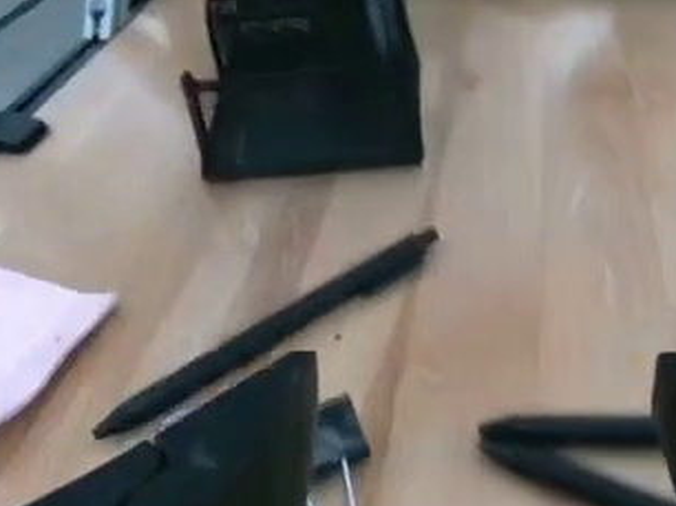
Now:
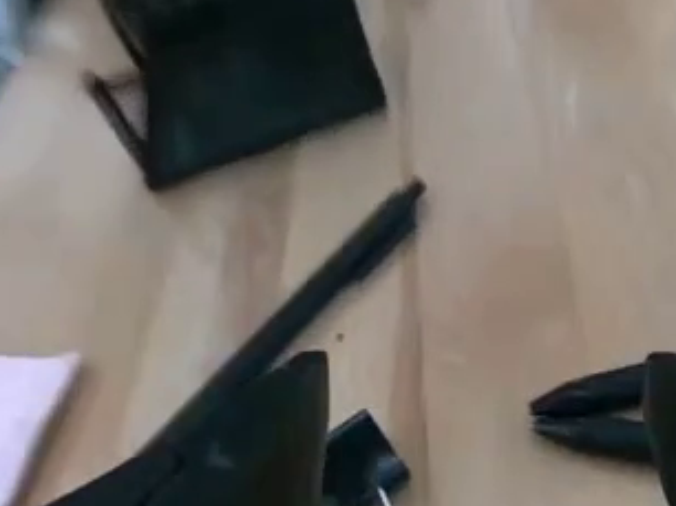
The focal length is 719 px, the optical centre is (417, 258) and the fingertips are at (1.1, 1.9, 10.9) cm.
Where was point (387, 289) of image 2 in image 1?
[386, 309]
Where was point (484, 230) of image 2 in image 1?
[477, 282]
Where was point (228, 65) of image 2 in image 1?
[294, 96]
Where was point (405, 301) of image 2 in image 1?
[399, 321]
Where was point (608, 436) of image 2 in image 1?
[535, 463]
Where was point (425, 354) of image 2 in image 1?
[405, 366]
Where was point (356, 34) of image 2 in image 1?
[413, 99]
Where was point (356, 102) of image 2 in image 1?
[398, 154]
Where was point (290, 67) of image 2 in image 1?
[349, 111]
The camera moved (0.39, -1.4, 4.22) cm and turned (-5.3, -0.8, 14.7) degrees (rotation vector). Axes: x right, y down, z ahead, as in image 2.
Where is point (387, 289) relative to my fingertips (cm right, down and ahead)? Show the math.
Same point in image 1: (386, 309)
Lens distortion: small
Corrected for the turn = (386, 309) rotated by (5.3, 0.8, -14.7) degrees = (401, 248)
Disparity in y = 248 - 289 = -41 px
Pixels from centre = 248 - 258 = -10 px
Depth = (focal length * move down - pixels from centre * move ahead) / disparity = (719 * (-1.4) - (-10) * 4.22) / (-41) = (-1006.6 - (-42.2)) / (-41) = -964.4 / (-41) = 23.5 cm
Right of the camera = (x - centre x) * depth / focal length = (387 - 417) * 23.5 / 719 = -1.0 cm
Down from the camera = (y - centre y) * depth / focal length = (289 - 258) * 23.5 / 719 = 1.0 cm
From the fingertips = (right, down, depth) - fingertips = (-1.0, 1.0, 23.5) - (1.1, 1.9, 10.9) = (-2.1, -0.9, 12.6) cm
Between the fingers? no
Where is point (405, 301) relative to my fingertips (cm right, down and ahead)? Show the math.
Same point in image 1: (399, 321)
Lens distortion: small
Corrected for the turn = (399, 321) rotated by (5.3, 0.8, -14.7) degrees = (417, 256)
Disparity in y = 256 - 301 = -45 px
Pixels from centre = 256 - 258 = -2 px
Depth = (focal length * move down - pixels from centre * move ahead) / disparity = (719 * (-1.4) - (-2) * 4.22) / (-45) = (-1006.6 - (-8.44)) / (-45) = -998.16 / (-45) = 22.2 cm
Right of the camera = (x - centre x) * depth / focal length = (405 - 417) * 22.2 / 719 = -0.4 cm
Down from the camera = (y - centre y) * depth / focal length = (301 - 258) * 22.2 / 719 = 1.3 cm
From the fingertips = (right, down, depth) - fingertips = (-0.4, 1.3, 22.2) - (1.1, 1.9, 10.9) = (-1.5, -0.6, 11.3) cm
Between the fingers? no
